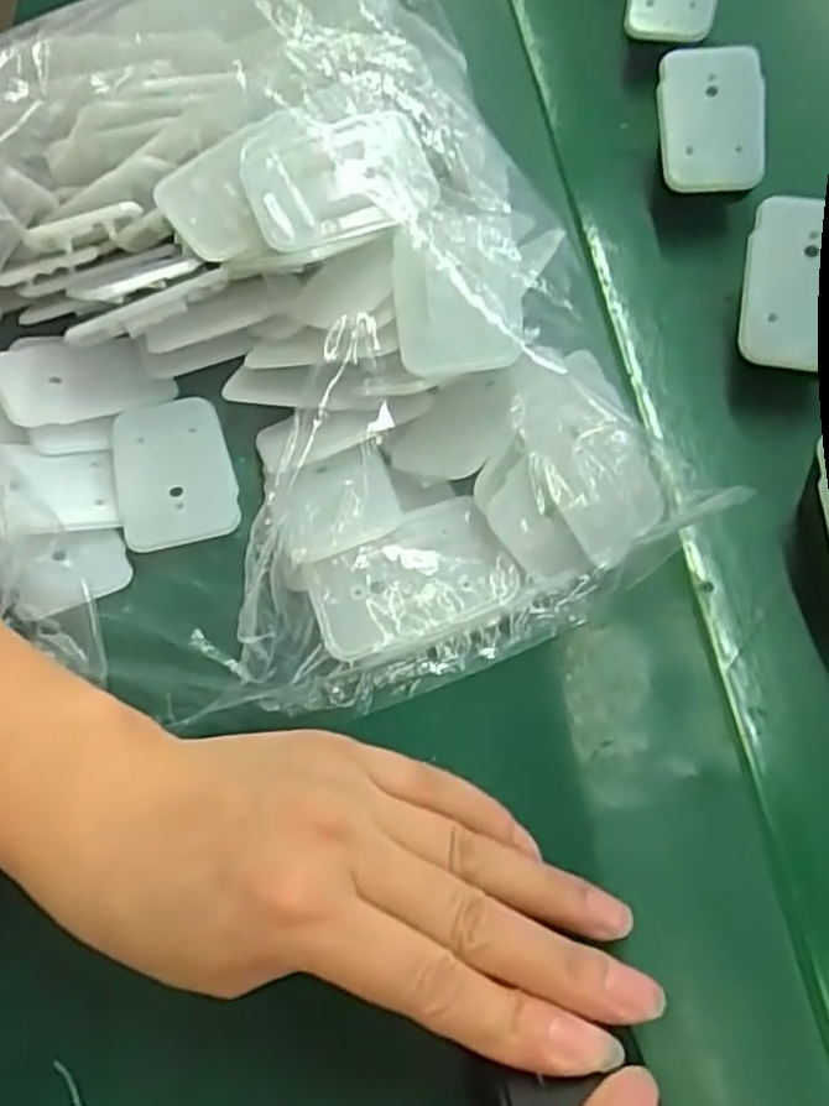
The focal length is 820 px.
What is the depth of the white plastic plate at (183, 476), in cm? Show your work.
Edge pixels: (155, 404), (185, 545)
Real size ~ 5.7 cm
Size in pixels = sqrt((185 - 155)**2 + (545 - 404)**2) = 144 px
Depth = focal length * real size / size in pixels = 820 * 5.7 / 144 = 32.5 cm
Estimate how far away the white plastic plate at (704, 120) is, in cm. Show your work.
Edge pixels: (710, 47), (710, 193)
Real size ~ 6.2 cm
Size in pixels = 193 - 47 = 146 px
Depth = focal length * real size / size in pixels = 820 * 6.2 / 146 = 34.8 cm
